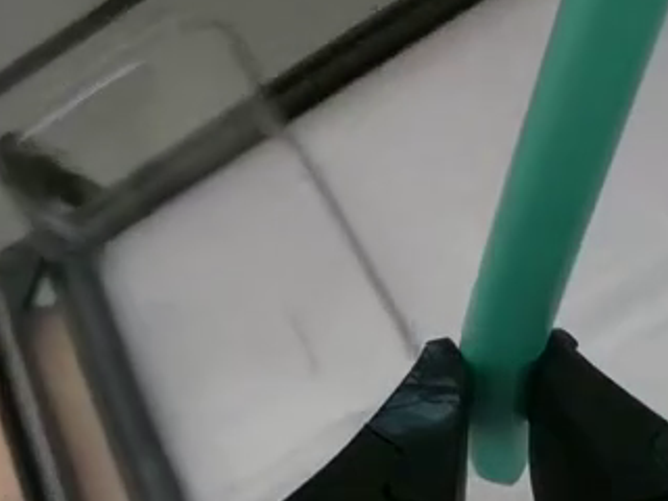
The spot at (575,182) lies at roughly 7.4 cm from the camera.
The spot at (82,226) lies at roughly 42.9 cm from the camera.
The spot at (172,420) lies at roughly 38.8 cm from the camera.
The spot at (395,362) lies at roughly 35.6 cm from the camera.
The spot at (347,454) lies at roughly 6.8 cm from the camera.
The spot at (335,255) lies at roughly 38.6 cm from the camera.
